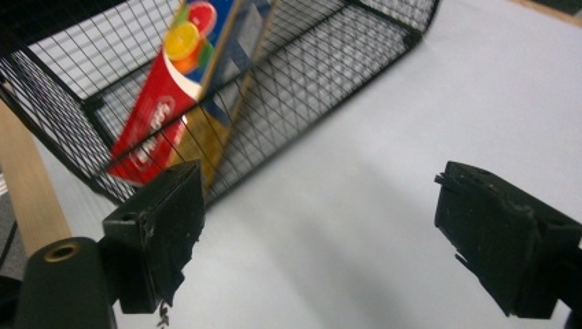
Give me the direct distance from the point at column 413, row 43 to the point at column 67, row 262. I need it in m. Around 0.337m.
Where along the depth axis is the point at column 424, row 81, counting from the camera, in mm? Around 285mm.
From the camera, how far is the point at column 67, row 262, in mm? Around 56mm.
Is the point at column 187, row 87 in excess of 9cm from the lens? Yep.
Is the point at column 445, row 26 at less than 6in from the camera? Nope.
